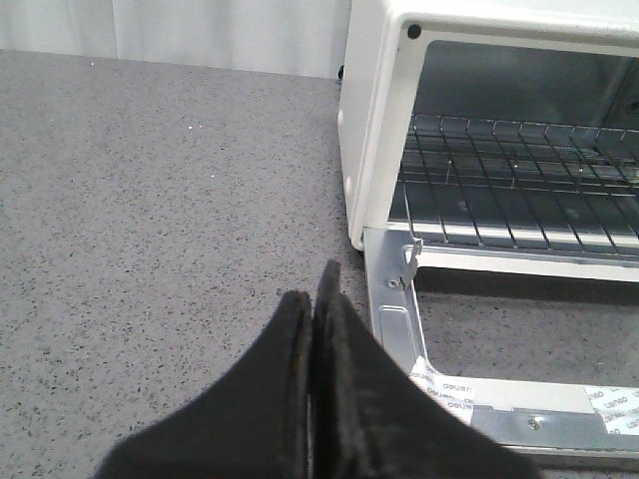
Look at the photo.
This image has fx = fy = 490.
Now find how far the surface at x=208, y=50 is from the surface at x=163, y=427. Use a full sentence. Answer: A string stretched from the surface at x=163, y=427 to the surface at x=208, y=50 would measure 0.679 m.
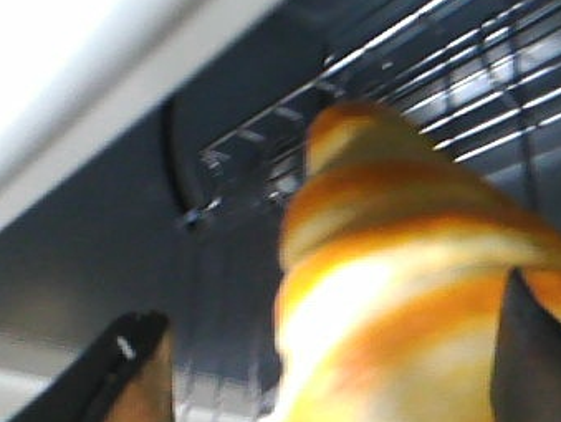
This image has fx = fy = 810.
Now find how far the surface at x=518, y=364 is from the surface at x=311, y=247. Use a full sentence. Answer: A string stretched from the surface at x=311, y=247 to the surface at x=518, y=364 would measure 0.079 m.
